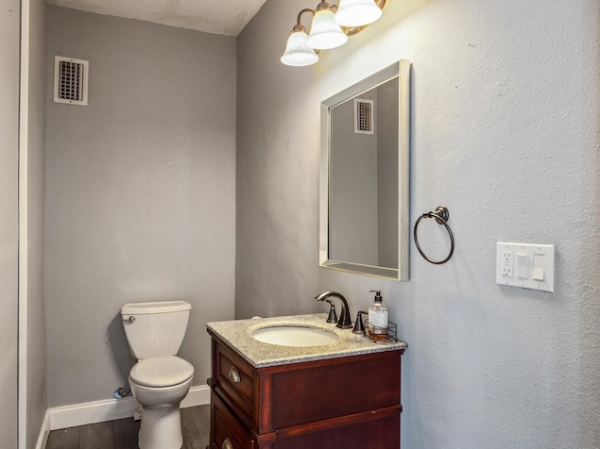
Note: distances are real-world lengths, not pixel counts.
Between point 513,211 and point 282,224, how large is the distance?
58.5 inches

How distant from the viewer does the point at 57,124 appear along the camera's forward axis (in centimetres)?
276

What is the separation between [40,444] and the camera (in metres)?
2.39

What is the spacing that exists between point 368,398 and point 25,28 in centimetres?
189

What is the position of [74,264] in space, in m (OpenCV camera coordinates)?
(-1.38, 0.25, 2.80)

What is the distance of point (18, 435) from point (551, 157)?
6.80 ft

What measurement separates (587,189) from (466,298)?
17.4 inches

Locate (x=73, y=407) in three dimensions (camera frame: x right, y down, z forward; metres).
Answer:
(-1.38, 1.11, 2.78)

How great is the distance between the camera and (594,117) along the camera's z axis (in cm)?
93

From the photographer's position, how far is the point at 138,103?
2.97 metres

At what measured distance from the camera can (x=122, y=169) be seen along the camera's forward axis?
9.59 feet

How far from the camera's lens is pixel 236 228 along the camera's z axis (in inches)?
126

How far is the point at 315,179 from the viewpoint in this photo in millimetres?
2121

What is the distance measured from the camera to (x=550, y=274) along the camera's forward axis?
101 centimetres

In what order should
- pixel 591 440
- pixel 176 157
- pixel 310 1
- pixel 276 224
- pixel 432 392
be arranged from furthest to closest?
pixel 176 157 → pixel 276 224 → pixel 310 1 → pixel 432 392 → pixel 591 440

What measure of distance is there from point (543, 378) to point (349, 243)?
3.04ft

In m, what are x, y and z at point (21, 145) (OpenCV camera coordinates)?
(-1.10, -0.31, 1.81)

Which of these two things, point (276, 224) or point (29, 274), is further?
point (276, 224)

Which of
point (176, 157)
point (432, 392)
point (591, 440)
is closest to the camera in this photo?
point (591, 440)

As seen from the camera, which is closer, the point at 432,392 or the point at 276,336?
the point at 432,392

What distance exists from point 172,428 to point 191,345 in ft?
2.26

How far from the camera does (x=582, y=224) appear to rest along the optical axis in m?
0.95

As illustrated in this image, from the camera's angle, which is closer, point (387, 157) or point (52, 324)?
point (387, 157)
